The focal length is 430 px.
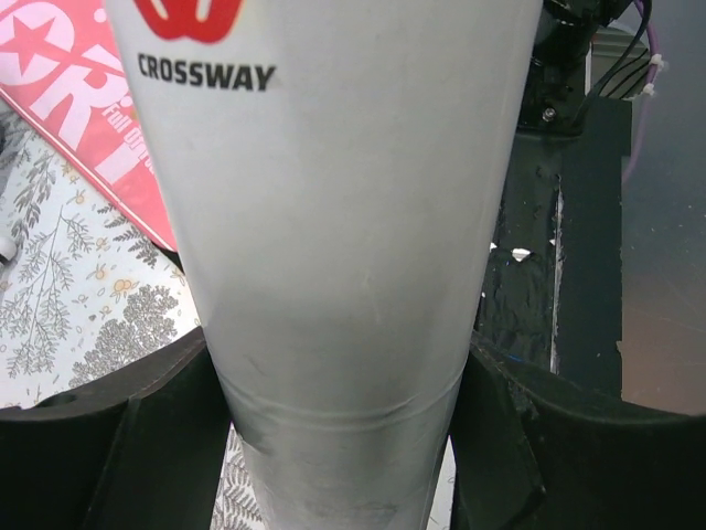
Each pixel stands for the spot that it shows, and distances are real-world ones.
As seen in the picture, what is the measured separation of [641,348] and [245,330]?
1.264ft

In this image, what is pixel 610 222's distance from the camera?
38.9 centimetres

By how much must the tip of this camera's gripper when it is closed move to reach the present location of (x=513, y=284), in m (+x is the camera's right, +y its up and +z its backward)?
(0.151, 0.004, -0.233)

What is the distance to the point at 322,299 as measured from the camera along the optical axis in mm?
72

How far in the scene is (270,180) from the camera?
6.1 centimetres

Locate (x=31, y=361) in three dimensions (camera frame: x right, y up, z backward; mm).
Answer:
(-285, -84, -389)

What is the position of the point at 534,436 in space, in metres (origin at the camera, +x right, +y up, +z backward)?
(0.033, -0.029, -0.075)

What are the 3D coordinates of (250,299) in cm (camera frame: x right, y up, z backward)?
(-1.6, -0.5, -7.6)

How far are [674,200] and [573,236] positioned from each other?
102mm

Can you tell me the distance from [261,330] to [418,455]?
0.06m

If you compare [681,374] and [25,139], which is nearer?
[681,374]

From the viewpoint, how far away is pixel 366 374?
8.2cm

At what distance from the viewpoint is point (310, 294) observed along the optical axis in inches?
2.81

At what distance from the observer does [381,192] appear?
0.06 meters

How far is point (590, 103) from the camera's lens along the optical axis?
426mm

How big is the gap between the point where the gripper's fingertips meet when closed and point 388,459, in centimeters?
5.7

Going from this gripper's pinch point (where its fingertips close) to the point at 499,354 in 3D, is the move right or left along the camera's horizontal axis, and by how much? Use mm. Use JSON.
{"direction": "right", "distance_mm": 39}

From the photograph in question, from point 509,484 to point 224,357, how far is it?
0.209 ft

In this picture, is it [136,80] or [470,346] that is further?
[470,346]

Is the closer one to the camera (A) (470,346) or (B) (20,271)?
(A) (470,346)

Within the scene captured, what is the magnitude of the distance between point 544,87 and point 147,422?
47.1 centimetres

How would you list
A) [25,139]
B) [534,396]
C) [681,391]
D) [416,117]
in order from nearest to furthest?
[416,117] → [534,396] → [681,391] → [25,139]

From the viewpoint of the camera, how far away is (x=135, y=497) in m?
0.07

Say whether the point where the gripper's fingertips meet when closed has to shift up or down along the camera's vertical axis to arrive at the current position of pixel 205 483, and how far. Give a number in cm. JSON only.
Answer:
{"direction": "down", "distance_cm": 3.7}

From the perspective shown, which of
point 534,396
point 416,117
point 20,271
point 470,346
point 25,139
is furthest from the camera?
point 25,139

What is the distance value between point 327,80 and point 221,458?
11.2 centimetres

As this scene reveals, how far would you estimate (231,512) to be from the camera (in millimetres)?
340
